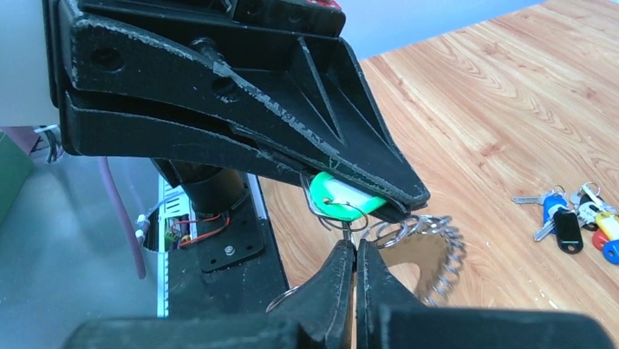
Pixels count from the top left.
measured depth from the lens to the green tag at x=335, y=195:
13 centimetres
